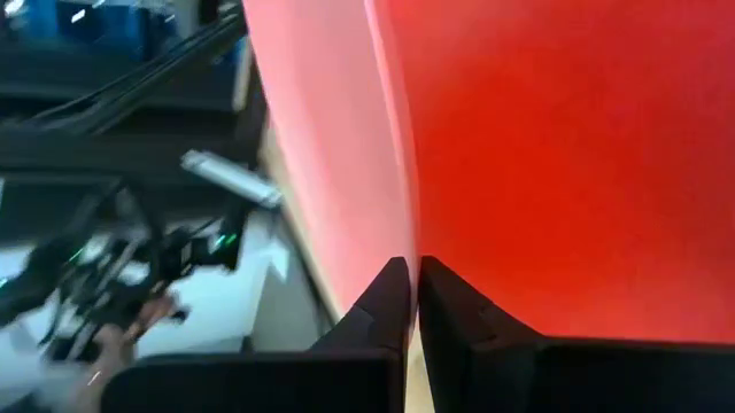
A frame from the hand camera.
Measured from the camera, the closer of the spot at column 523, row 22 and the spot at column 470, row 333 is the spot at column 470, row 333.
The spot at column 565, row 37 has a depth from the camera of 182 mm.
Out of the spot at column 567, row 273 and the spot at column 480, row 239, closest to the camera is the spot at column 567, row 273.
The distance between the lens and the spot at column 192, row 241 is 676 mm.
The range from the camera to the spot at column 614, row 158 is 167 mm.
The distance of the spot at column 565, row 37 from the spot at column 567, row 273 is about 118 mm.
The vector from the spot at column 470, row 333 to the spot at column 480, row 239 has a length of 169 mm.
